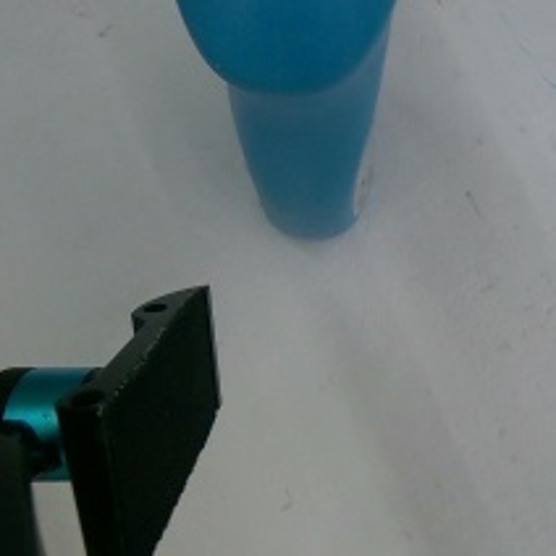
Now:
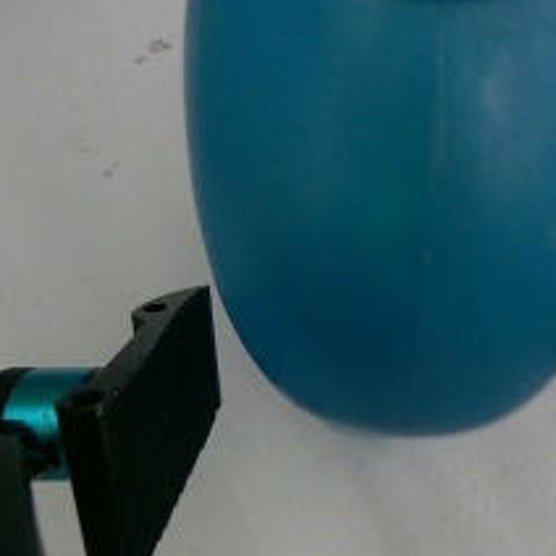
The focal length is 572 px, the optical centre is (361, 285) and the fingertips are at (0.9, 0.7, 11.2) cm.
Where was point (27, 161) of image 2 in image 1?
[34, 21]
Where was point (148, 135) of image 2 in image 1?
[135, 4]
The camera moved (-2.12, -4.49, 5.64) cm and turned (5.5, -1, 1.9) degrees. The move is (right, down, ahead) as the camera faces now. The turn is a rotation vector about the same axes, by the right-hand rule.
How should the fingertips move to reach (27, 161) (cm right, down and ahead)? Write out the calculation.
Same point in image 1: (34, 21)
Lens distortion: small
With the camera's turn undone = (34, 21) rotated by (-5.5, 1, -1.9) degrees = (52, 97)
Disparity in y = 97 - 161 = -64 px
Pixels from centre = 97 - 285 = -188 px
Depth = (focal length * move down - pixels from centre * move ahead) / disparity = (572 * (-4.49) - (-188) * 5.64) / (-64) = (-2568.28 - (-1060.32)) / (-64) = -1507.96 / (-64) = 23.6 cm
Right of the camera = (x - centre x) * depth / focal length = (27 - 361) * 23.6 / 572 = -13.8 cm
Down from the camera = (y - centre y) * depth / focal length = (161 - 285) * 23.6 / 572 = -5.1 cm
From the fingertips = (right, down, depth) - fingertips = (-13.8, -5.1, 23.6) - (0.9, 0.7, 11.2) = (-14.7, -5.8, 12.4) cm
Would closing now pinch that exact spot? no
